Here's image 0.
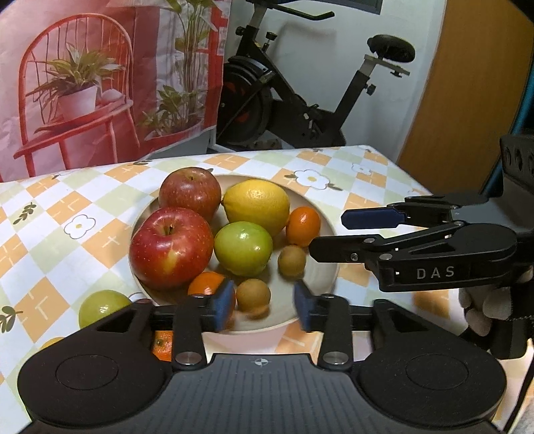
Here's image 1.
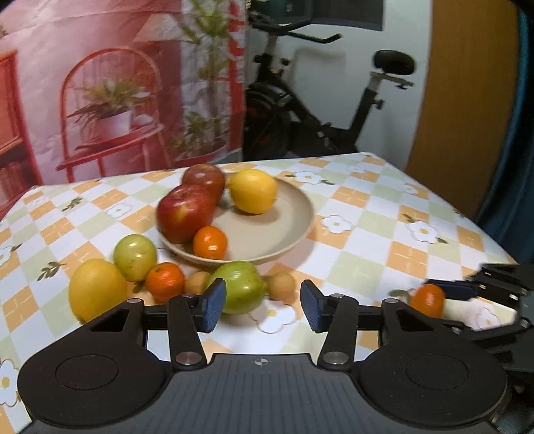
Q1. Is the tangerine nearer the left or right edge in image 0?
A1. Left

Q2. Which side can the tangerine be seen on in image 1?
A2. Left

